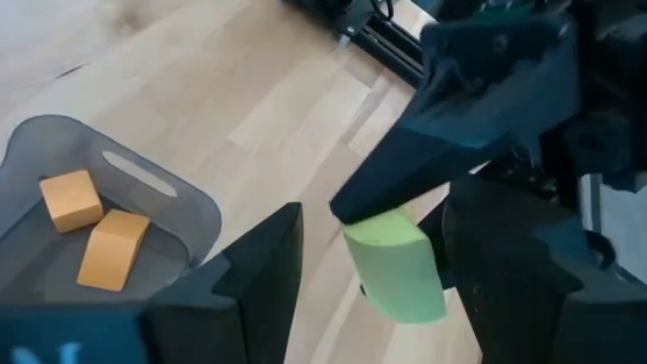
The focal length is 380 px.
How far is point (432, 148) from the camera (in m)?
0.108
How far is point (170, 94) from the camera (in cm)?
37.5
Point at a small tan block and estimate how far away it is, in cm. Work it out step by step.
Position in the image: (70, 194)
Opposite edges: (63, 174), (80, 226)
Size in pixels = √((80 − 63)² + (226 − 174)²) = 55 px
Physical size ≈ 3.9 cm
Depth = focal length × physical size / size in pixels = 380 × 3.9 / 55 = 26.9 cm
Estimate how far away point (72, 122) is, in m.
0.243
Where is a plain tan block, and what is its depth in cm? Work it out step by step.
Position in the image: (116, 236)
Opposite edges: (88, 240), (133, 258)
Size in pixels = √((133 − 88)² + (258 − 240)²) = 48 px
Physical size ≈ 3.3 cm
Depth = focal length × physical size / size in pixels = 380 × 3.3 / 48 = 26.1 cm
